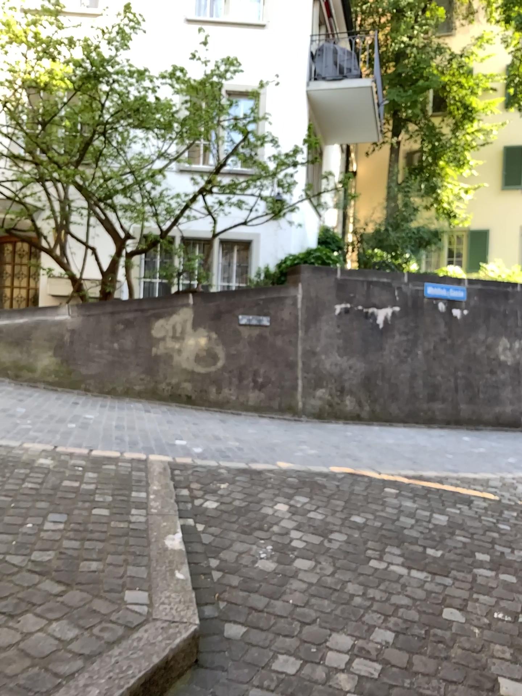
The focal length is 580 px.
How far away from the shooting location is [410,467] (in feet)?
15.7

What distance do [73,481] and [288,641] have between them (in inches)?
64.1

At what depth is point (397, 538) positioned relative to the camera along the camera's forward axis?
3.07 m

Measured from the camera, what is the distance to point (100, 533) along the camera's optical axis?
102 inches

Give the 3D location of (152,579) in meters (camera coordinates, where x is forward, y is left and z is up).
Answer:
(2.25, 0.42, -0.90)

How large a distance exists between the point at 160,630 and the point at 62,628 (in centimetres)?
31

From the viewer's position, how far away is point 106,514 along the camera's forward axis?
2822 millimetres

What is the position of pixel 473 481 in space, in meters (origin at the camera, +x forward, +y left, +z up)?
(4.53, -1.63, -1.05)

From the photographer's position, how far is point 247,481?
12.4 ft

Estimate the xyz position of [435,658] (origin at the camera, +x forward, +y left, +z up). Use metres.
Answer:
(2.04, -0.60, -1.09)

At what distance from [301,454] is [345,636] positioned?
8.83 ft

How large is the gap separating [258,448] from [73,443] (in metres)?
1.48

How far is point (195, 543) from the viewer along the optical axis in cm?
284

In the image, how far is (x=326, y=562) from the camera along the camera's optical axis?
108 inches

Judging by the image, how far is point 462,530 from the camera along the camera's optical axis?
10.6 ft

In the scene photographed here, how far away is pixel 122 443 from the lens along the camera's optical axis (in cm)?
449
